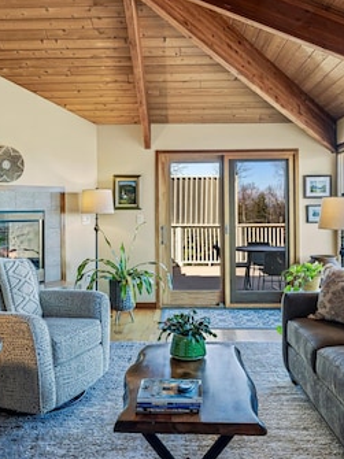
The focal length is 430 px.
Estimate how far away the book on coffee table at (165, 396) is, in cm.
180.4
